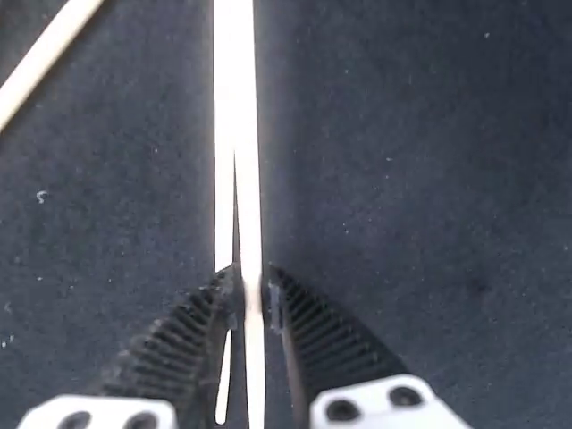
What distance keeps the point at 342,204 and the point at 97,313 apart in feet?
0.325

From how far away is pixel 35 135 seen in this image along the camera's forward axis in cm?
12.4

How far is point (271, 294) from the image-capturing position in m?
0.121

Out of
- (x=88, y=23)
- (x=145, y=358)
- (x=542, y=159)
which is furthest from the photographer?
(x=542, y=159)

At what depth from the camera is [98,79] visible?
11.9cm

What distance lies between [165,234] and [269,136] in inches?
1.98

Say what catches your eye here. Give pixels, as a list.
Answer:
- chopstick [248,223]

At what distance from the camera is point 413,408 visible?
0.247ft

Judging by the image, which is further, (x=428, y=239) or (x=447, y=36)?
(x=428, y=239)

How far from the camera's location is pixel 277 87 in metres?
0.124

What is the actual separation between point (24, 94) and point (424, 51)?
0.394 ft

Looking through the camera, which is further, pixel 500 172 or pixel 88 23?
pixel 500 172

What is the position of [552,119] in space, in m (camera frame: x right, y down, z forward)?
(0.087, -0.032, 0.135)

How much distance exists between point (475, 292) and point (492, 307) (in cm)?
1.2

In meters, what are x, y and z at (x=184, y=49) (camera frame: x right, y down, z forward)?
(-0.032, -0.048, 0.119)

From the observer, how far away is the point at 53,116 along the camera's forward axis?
0.122 m

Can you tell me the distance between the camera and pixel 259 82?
12.3 centimetres

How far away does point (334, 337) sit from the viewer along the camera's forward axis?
0.319 ft
